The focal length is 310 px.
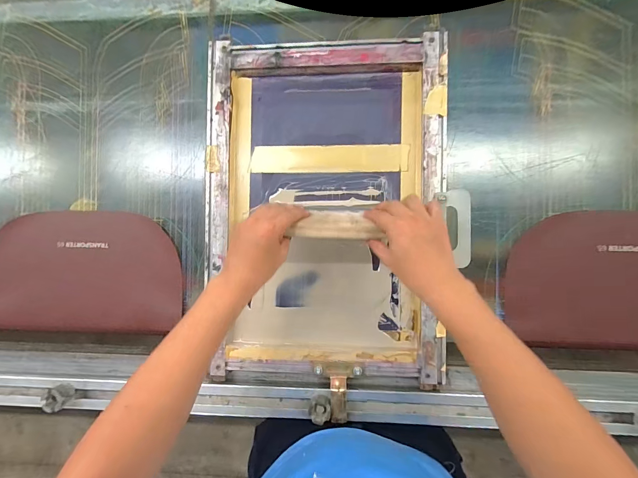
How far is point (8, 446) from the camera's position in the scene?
1.408 metres

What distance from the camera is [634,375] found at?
480 mm

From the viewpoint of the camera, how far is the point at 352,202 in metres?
0.529

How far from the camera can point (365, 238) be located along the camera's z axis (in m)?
0.423

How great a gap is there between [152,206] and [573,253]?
0.783 m

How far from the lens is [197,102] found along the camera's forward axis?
21.81 inches

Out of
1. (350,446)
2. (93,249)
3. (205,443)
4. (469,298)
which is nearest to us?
(469,298)

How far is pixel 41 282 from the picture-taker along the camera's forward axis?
57.4cm

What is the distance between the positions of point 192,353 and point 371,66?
49.7cm

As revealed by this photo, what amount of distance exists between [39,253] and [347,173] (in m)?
0.571

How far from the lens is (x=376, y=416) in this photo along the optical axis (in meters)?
0.502

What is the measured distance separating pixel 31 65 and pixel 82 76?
0.098m

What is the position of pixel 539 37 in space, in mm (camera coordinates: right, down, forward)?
(355, -325, 501)

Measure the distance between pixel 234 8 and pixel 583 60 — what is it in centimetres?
58.8

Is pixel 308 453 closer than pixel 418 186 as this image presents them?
Yes

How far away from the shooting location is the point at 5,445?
4.606 feet

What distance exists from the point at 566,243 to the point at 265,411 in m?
0.633

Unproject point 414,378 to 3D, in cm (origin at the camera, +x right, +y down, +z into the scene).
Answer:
(15.8, 23.1, 51.4)

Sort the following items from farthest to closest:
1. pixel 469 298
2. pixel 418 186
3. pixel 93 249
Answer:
pixel 93 249, pixel 418 186, pixel 469 298

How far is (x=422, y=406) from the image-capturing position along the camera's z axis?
523 millimetres

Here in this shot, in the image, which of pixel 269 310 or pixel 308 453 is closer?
pixel 308 453

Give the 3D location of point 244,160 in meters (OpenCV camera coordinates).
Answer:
(-0.131, -0.139, 0.548)
